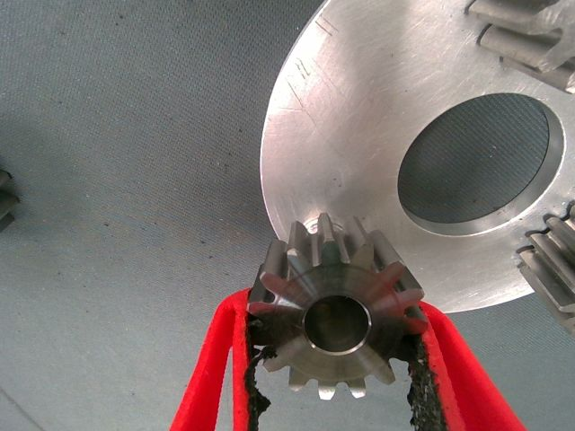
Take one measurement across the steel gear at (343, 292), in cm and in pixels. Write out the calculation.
Physical size ≈ 4.2 cm
Edges: (289, 381), (380, 234)
Size in the image = √((380 − 289)² + (381 − 234)²) = 173 px
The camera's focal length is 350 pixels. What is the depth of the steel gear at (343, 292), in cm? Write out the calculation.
Depth = focal length × physical size / size in the image = 350 × 4.2 / 173 = 8.5 cm
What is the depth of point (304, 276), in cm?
7.6
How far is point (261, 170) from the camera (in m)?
0.114
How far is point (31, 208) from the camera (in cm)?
12.7
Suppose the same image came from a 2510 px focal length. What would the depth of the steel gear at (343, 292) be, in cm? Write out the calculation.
Depth = focal length × physical size / size in the image = 2510 × 4.2 / 173 = 60.9 cm
